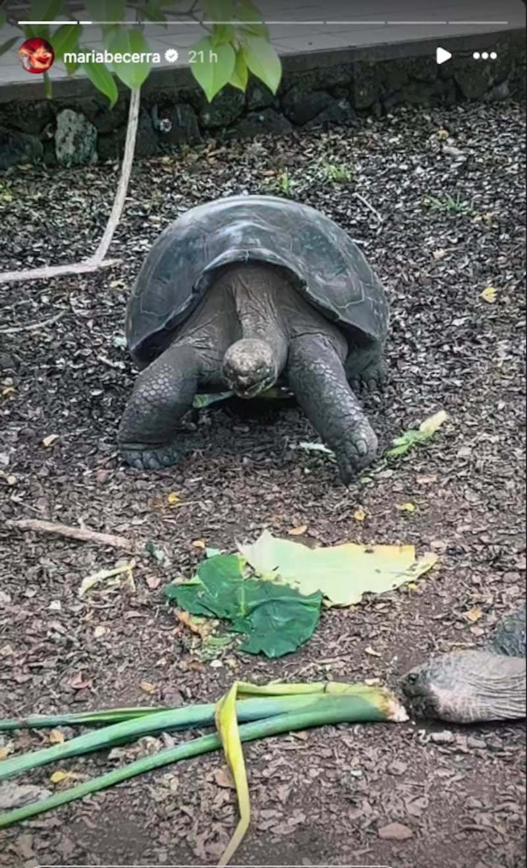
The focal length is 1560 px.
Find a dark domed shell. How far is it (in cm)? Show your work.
Location: (244, 243)
Edges: (139, 272), (363, 261)
Size in the image = sqrt((363 - 139)**2 + (272 - 261)**2) = 224 px
Actual size ~ 65.2 cm
Distance from the camera = focal length * actual size / size in the image = 1560 * 65.2 / 224 = 454.1 cm
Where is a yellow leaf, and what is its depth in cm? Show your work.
Location: (337, 567)
Edges: (246, 560), (429, 568)
Size in the image = sqrt((429 - 246)**2 + (568 - 560)**2) = 183 px
Actual size ~ 40.4 cm
Distance from the camera = focal length * actual size / size in the image = 1560 * 40.4 / 183 = 344.4 cm
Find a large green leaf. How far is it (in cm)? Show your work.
Location: (250, 605)
Edges: (172, 583), (313, 631)
Size in the image = sqrt((313 - 172)**2 + (631 - 583)**2) = 149 px
Actual size ~ 33.1 cm
Distance from the camera = focal length * actual size / size in the image = 1560 * 33.1 / 149 = 346.6 cm
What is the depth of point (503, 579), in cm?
316.3
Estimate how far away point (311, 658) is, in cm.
337.1
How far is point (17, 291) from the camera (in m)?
4.319
